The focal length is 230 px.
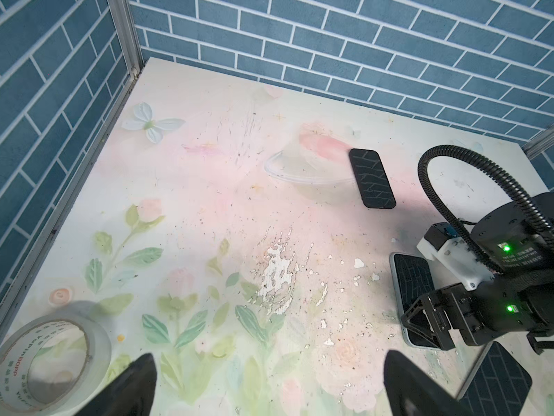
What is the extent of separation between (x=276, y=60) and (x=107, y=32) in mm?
373

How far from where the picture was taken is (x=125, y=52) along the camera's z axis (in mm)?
575

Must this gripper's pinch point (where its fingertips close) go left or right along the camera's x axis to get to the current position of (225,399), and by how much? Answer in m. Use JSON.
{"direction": "left", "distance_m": 0.061}

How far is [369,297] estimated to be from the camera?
38.8cm

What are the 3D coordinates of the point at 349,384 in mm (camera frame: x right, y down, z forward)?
(101, 231, 313)

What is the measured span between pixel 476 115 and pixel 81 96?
3.241 ft

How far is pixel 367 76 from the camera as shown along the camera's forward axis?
640mm

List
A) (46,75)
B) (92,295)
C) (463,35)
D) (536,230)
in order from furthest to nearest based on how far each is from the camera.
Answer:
(463,35) > (46,75) > (92,295) > (536,230)

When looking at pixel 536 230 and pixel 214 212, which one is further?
pixel 214 212

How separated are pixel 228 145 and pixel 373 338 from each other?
1.397ft

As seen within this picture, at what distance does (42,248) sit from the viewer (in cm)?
35.2

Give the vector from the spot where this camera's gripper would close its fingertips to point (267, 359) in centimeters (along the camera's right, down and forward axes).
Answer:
(-0.9, 13.7, 21.7)

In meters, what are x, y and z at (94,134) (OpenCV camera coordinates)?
(-0.387, -0.143, 0.489)

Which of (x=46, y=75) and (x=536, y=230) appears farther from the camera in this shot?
(x=46, y=75)

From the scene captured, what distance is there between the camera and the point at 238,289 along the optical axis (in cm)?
34.7

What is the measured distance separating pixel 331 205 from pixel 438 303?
0.233m

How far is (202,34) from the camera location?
57.8 centimetres

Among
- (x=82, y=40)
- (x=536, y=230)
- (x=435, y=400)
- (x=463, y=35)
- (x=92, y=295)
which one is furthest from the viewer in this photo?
(x=463, y=35)

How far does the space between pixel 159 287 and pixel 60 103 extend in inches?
13.81

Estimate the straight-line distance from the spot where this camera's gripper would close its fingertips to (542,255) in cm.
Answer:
25.8

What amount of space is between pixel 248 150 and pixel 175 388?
403 millimetres

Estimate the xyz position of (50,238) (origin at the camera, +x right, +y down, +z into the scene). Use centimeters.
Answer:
(-36.9, 4.6, 36.3)

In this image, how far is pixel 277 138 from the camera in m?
0.542

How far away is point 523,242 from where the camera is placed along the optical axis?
0.208 meters

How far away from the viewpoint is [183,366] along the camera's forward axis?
282mm

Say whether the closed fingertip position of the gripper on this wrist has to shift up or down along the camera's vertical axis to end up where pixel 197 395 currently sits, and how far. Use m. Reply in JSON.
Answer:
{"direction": "down", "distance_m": 0.158}
